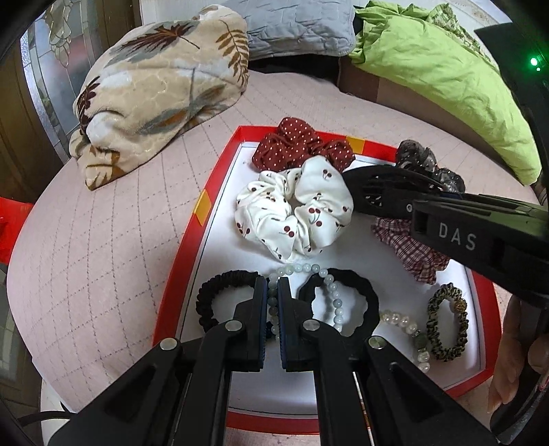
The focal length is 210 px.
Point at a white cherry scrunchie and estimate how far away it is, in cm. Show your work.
Position in the image: (264, 217)
Opposite edges: (237, 228), (351, 195)
Size in the image = sqrt((351 - 237)^2 + (228 - 195)^2) = 119 px
True size ≈ 8.2 cm
Depth = focal length * true size / size in the image = 210 * 8.2 / 119 = 14.5 cm
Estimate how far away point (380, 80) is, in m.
0.384
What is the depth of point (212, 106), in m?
0.293
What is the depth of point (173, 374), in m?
0.054
